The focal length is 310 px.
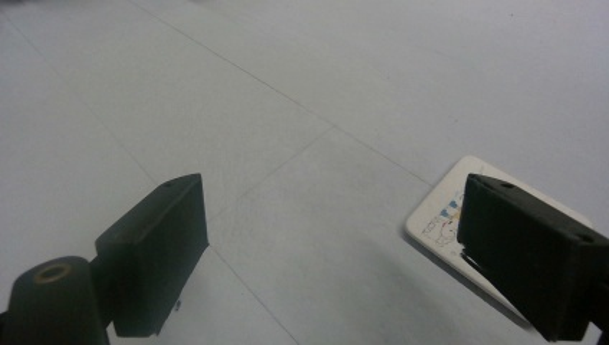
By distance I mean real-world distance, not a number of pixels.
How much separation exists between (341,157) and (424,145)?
0.046 meters

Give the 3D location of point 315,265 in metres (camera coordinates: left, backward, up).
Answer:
(-0.005, -0.128, -0.038)

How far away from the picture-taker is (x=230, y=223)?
0.464 ft

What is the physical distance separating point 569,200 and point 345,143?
0.108 meters

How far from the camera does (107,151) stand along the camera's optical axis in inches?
6.76

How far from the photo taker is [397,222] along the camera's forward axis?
14.0cm

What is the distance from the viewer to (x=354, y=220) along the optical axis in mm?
141

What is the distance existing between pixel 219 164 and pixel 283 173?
35 mm

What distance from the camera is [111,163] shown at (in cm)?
16.7

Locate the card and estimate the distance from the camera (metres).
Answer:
(450, 212), 0.135 metres

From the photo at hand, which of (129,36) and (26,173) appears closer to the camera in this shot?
(26,173)

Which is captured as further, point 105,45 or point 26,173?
point 105,45

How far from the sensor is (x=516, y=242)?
0.074 m

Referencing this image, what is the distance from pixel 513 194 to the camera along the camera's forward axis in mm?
79

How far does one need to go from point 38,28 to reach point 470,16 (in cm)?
36.3

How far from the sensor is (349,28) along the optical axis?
248mm

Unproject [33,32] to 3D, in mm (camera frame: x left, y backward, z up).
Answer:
(224, -258, 117)

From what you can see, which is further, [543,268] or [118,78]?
[118,78]
